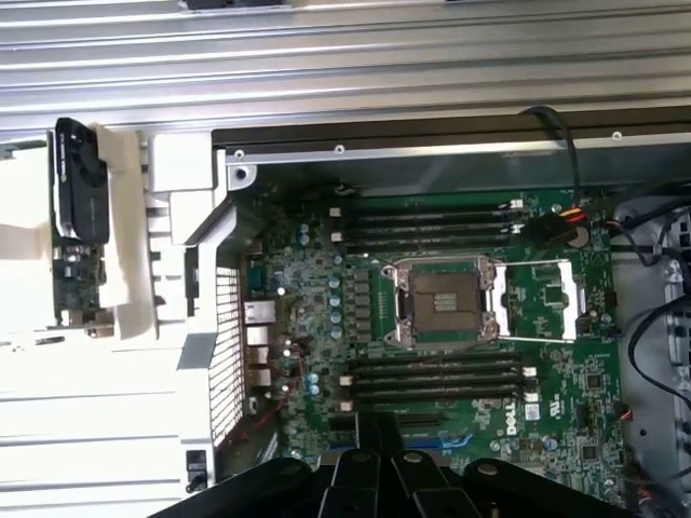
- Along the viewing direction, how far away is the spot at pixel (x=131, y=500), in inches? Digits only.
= 14.6
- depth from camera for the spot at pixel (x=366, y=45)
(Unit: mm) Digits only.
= 384
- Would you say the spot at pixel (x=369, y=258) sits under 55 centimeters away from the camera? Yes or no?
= yes
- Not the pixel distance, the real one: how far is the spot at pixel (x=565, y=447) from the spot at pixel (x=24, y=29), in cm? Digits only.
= 61.4
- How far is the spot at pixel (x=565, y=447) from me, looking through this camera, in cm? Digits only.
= 35.3
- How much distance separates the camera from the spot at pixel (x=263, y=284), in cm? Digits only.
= 36.2
